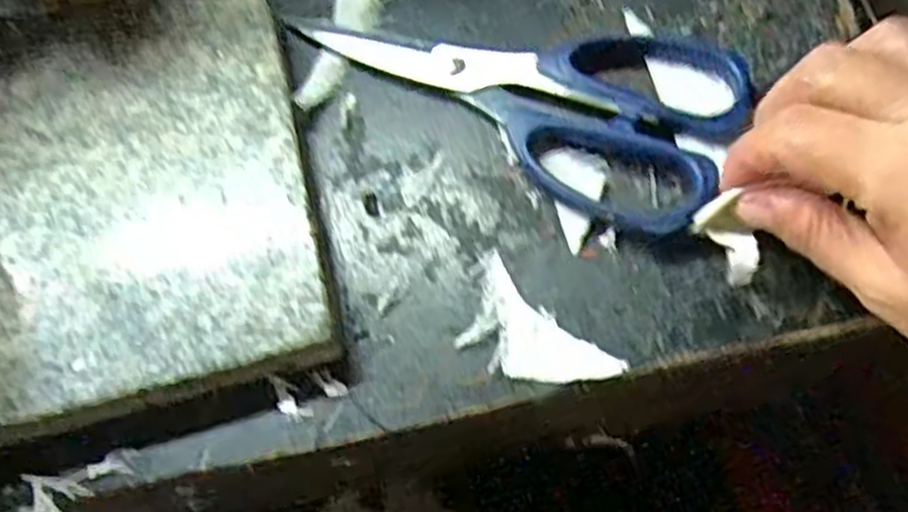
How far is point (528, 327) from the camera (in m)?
0.27
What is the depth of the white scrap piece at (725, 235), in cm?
27.0
